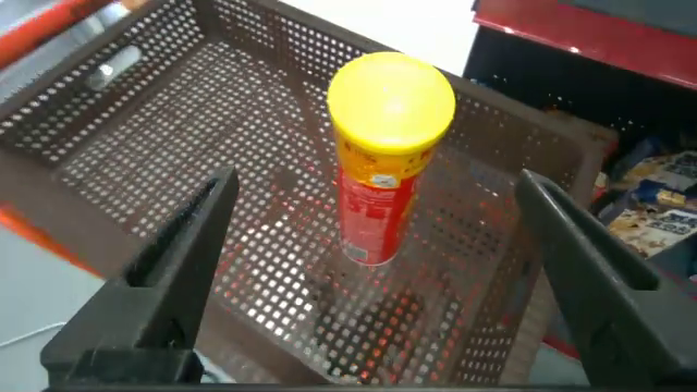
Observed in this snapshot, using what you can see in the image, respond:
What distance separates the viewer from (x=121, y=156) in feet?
1.395

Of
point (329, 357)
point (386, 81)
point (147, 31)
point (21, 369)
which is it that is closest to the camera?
point (386, 81)

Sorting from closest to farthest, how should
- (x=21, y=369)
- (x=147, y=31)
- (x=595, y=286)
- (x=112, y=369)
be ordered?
(x=112, y=369)
(x=595, y=286)
(x=147, y=31)
(x=21, y=369)

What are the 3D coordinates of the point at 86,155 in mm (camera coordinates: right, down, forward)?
(-309, -53, 422)

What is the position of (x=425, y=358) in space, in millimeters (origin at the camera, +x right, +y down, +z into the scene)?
(71, 145, 328)

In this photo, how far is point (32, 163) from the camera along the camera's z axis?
389 mm

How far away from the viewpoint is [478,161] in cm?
41.8

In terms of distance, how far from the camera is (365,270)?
37.0 cm

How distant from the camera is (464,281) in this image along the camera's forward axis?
36.2cm

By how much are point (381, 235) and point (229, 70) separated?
0.329 m

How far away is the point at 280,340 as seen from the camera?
1.111 ft

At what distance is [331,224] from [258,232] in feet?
0.261

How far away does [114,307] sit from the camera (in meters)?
0.073

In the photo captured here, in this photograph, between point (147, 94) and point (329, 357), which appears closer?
point (329, 357)

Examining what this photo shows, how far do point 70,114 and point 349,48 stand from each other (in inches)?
12.84

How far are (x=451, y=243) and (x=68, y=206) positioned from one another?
390 mm

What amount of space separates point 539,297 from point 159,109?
0.466m

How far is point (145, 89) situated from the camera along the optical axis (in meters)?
0.464

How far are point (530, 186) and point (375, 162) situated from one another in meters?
0.098

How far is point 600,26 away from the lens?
15.42 inches

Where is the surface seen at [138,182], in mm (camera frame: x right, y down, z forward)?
(-241, -20, 413)

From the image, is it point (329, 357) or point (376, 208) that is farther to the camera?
point (329, 357)

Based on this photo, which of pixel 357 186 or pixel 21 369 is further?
pixel 21 369
